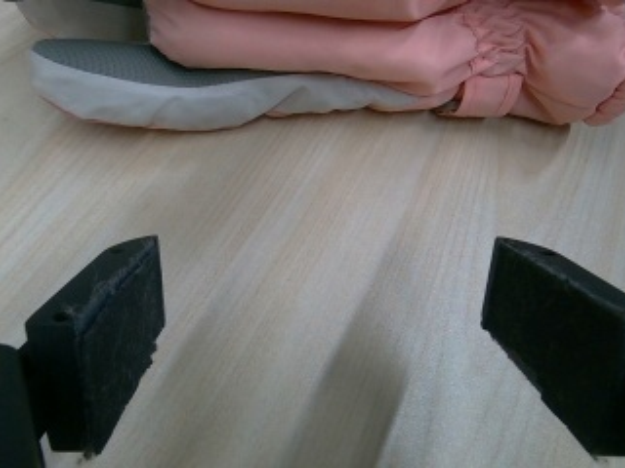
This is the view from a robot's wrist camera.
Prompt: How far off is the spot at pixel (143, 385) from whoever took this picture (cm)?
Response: 11.1

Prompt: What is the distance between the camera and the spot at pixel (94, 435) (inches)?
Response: 2.3

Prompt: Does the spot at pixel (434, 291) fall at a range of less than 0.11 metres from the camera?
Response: No.

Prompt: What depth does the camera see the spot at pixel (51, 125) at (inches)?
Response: 5.6

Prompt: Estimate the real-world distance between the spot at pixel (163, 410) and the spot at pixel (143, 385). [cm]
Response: 0.9

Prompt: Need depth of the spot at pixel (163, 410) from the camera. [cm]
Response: 10.9

